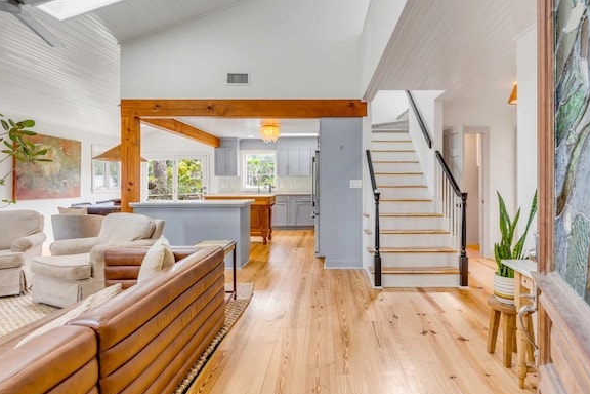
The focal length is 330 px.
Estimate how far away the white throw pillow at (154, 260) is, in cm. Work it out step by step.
Endpoints: (137, 278), (174, 258)
Physical size ~ 27.5 cm
Apparent size = sqrt((174 - 137)**2 + (278 - 258)**2) = 42 px
Distance from the camera = focal length * physical size / apparent size = 330 * 27.5 / 42 = 216.1 cm
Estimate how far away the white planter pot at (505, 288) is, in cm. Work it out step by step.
Endpoints: (494, 273), (512, 304)
Physical size ~ 23.4 cm
Apparent size = sqrt((512 - 494)**2 + (304 - 273)**2) = 36 px
Distance from the camera = focal length * physical size / apparent size = 330 * 23.4 / 36 = 214.5 cm
